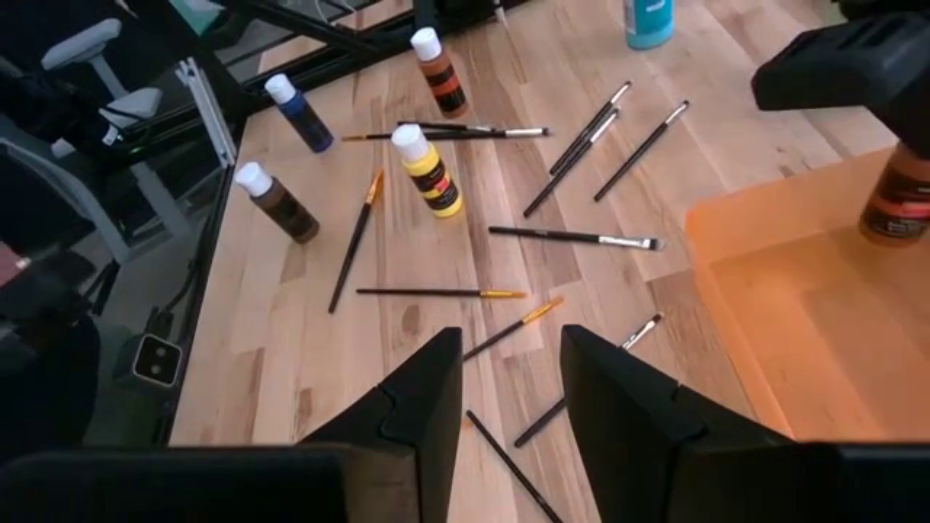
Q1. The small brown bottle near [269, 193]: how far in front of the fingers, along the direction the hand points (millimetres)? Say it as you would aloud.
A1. Three hundred fifty-seven millimetres

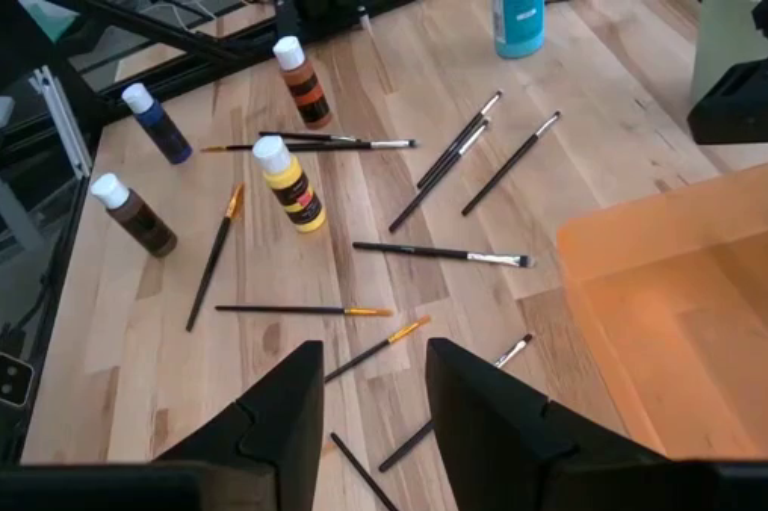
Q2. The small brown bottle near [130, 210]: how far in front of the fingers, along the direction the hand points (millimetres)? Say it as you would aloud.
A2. Three hundred sixty-one millimetres

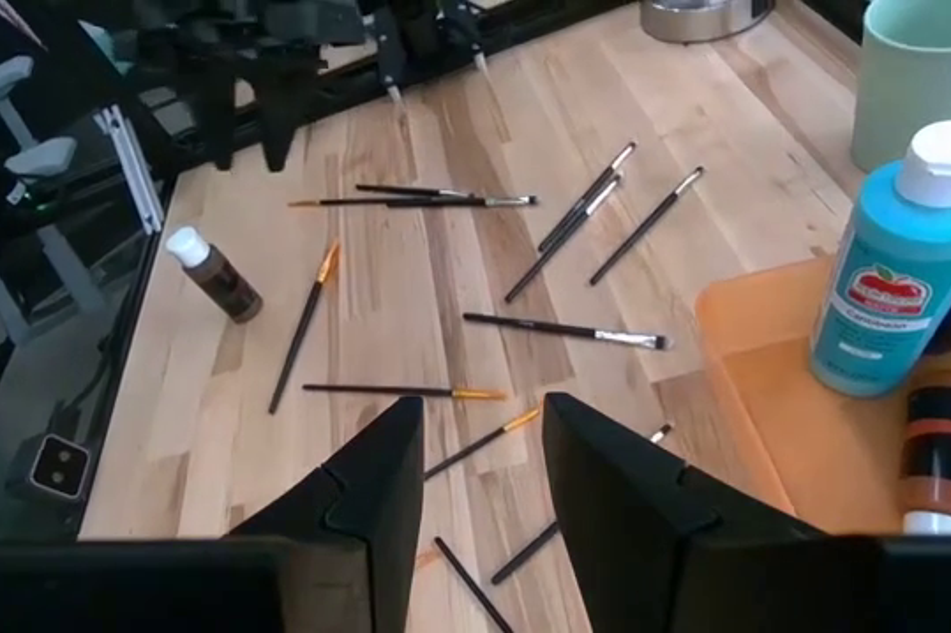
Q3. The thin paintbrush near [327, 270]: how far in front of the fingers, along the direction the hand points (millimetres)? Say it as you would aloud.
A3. Four hundred fourteen millimetres

